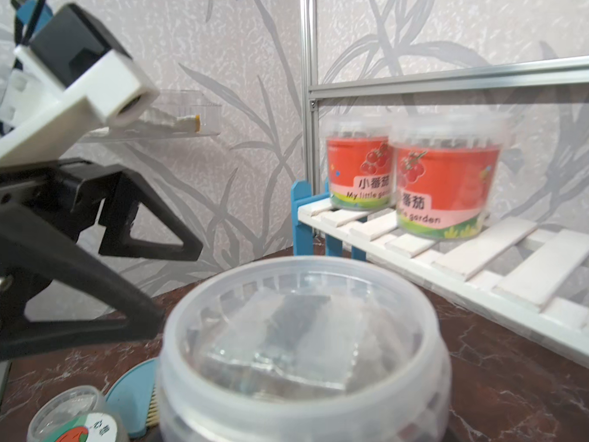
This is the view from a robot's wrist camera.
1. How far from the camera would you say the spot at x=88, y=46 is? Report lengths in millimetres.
144 mm.
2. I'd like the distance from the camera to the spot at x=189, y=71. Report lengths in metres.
0.648 m.
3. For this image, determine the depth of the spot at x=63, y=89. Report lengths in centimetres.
14.8 cm.
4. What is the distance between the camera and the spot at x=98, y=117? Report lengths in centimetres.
16.0 cm.
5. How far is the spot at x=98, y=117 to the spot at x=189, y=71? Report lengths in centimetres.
56.4 cm.
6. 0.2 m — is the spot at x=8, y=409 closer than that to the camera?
No.
